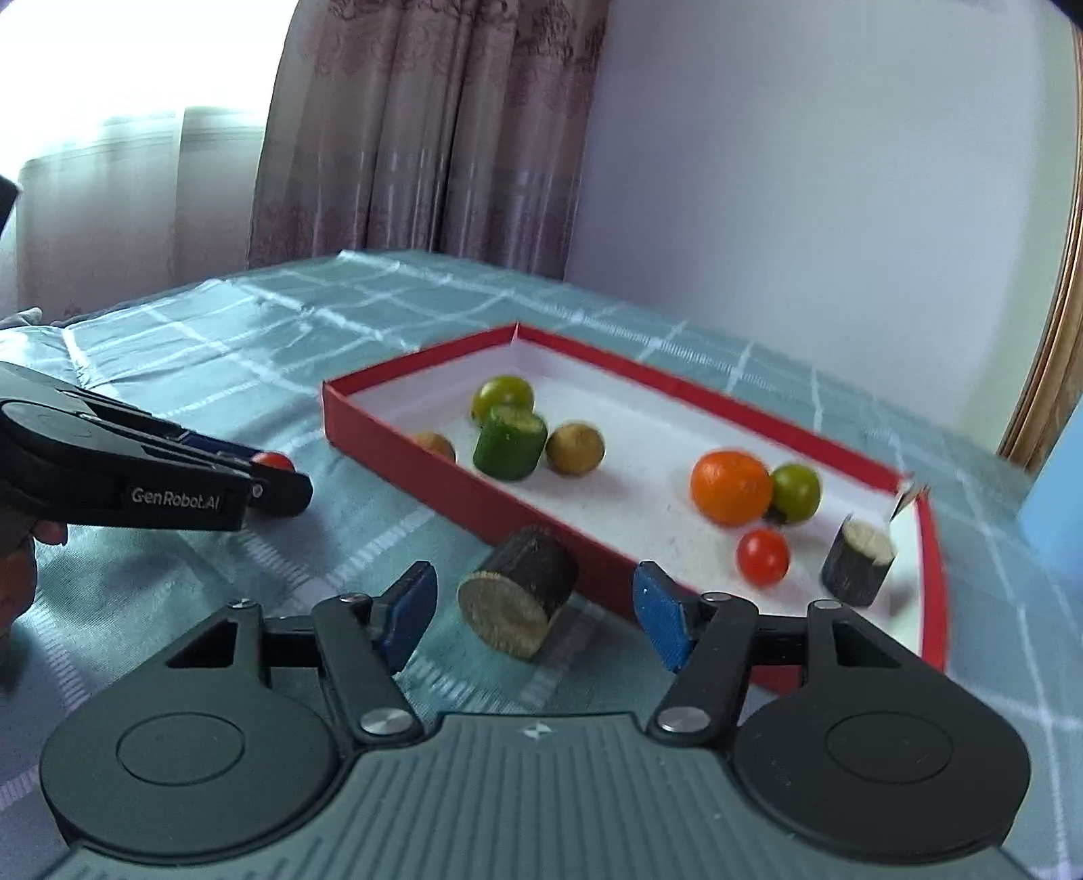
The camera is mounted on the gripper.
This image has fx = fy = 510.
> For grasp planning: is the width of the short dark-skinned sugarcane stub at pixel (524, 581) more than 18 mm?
Yes.
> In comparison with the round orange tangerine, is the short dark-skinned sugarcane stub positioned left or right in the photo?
Left.
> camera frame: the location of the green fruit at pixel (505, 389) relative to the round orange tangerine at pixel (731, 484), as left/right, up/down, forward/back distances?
Left by 117 mm, then up by 52 mm, then forward by 43 mm.
